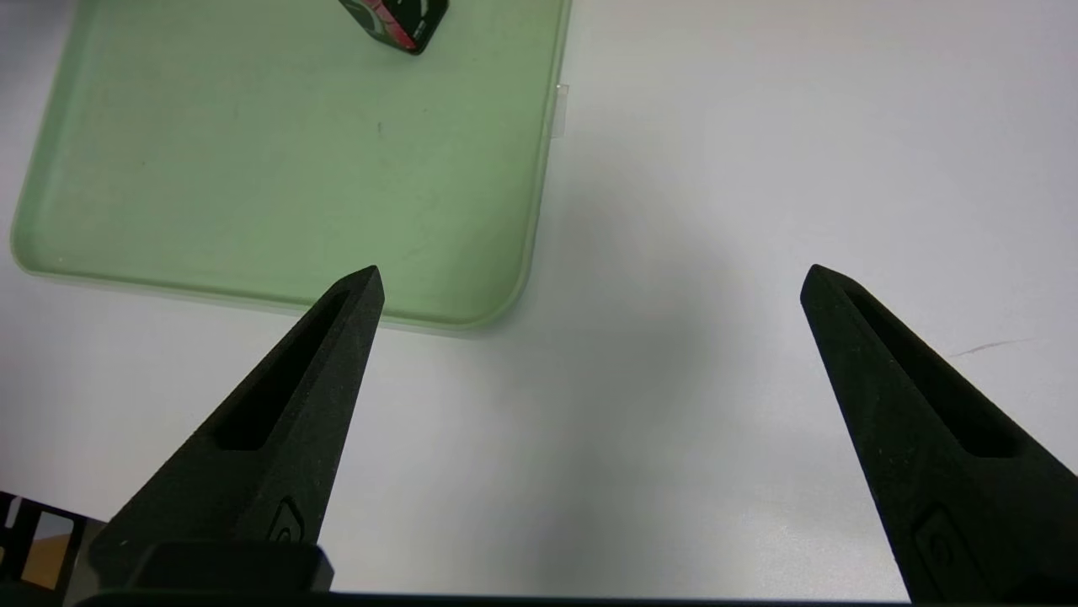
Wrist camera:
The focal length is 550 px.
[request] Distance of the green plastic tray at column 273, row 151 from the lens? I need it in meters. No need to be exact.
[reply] That's 0.34 m.
